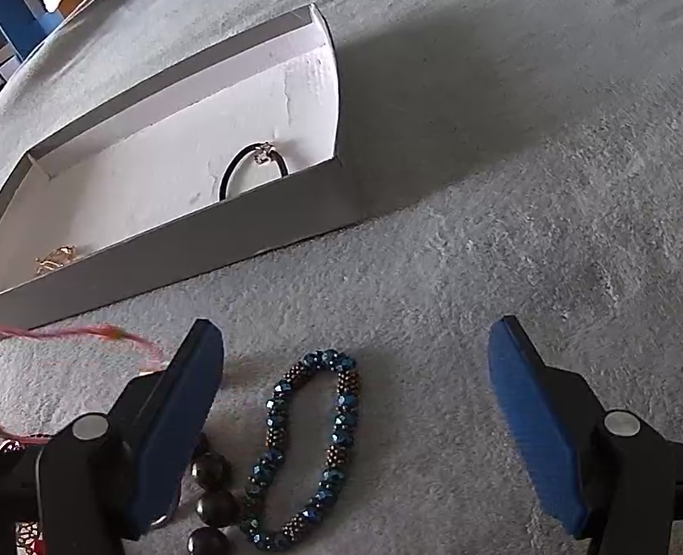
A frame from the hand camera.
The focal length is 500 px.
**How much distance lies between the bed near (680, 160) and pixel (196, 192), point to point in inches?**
10.0 inches

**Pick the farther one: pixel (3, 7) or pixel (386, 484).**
pixel (3, 7)

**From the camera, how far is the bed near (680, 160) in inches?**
6.6 inches

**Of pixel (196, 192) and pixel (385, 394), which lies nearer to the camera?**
pixel (385, 394)

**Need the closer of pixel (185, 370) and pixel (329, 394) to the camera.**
pixel (185, 370)

